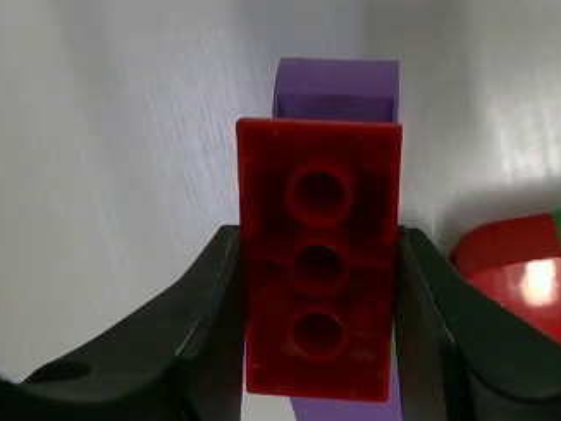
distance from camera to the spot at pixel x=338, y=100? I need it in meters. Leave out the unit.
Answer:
0.165
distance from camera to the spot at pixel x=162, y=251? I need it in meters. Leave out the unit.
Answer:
0.259
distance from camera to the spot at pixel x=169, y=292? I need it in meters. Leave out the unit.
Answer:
0.107
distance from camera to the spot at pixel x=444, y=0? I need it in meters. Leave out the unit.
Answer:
0.200
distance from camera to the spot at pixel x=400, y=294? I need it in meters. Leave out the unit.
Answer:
0.130
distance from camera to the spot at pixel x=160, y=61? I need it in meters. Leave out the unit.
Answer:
0.230
